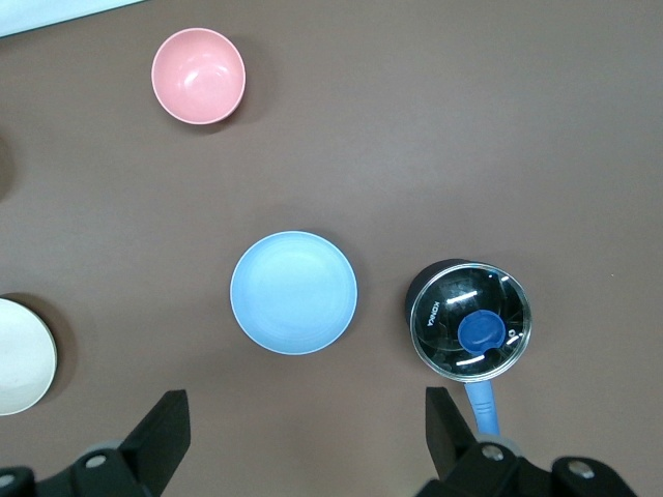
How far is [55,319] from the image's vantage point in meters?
0.668

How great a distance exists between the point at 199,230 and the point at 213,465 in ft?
1.332

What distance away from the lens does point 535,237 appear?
63.5 centimetres

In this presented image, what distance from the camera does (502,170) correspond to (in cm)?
62.7

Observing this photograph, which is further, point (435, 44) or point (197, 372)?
point (197, 372)

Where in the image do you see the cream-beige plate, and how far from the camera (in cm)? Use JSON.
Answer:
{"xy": [19, 355], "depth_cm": 64.4}

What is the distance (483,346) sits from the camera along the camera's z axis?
53.3cm

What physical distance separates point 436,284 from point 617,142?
36.9 cm

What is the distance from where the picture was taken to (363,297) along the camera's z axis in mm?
654

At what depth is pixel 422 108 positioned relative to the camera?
0.622m

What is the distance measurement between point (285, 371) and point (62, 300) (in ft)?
1.286

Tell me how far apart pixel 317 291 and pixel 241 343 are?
0.155 metres

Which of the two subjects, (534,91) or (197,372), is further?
(197,372)

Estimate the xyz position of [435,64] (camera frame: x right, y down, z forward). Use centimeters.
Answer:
(15.6, -28.6, 61.5)

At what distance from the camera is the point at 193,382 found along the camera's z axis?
0.675m

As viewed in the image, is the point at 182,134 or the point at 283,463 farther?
the point at 283,463

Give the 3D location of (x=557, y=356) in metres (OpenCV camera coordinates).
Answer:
(0.367, 0.175, 0.652)

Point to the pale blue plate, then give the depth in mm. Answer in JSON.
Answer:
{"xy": [292, 293], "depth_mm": 652}

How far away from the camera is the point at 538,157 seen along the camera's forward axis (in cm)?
62.3
